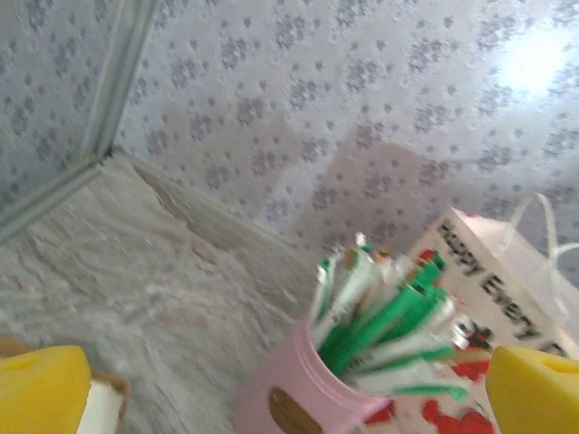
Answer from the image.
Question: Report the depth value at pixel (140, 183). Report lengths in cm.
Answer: Roughly 62.2 centimetres.

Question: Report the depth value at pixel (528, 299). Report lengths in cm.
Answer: Roughly 33.9 centimetres.

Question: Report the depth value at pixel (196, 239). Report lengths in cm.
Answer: Roughly 59.1 centimetres.

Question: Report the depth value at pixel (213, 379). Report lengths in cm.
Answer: Roughly 43.6 centimetres.

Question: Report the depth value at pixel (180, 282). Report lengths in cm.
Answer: Roughly 51.5 centimetres.

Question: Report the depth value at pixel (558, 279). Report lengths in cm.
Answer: Roughly 41.8 centimetres.

